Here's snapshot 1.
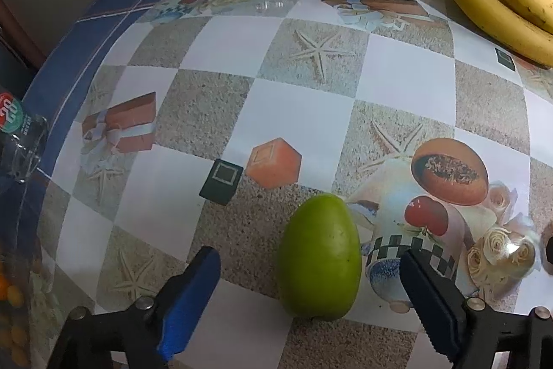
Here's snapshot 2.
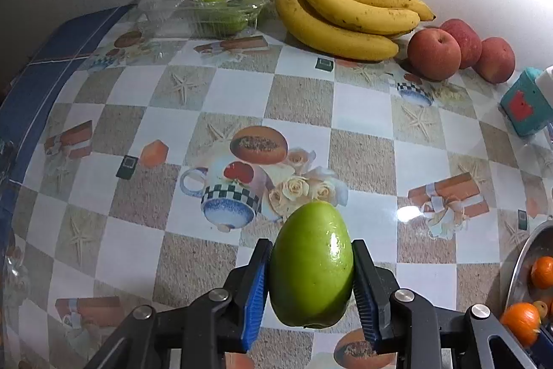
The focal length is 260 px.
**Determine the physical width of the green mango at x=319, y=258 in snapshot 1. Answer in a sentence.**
I'd say 3.6 centimetres.

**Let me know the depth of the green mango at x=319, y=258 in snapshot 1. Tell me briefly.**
Approximately 9.7 centimetres.

